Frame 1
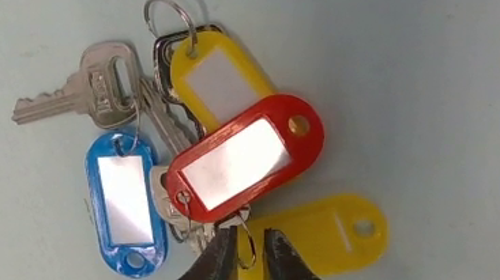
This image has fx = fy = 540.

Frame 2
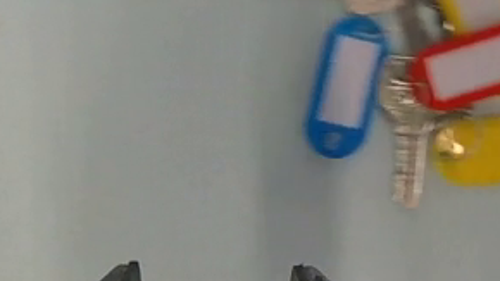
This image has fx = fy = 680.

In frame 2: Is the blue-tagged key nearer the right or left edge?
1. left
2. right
2.
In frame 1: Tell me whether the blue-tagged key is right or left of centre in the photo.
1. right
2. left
2.
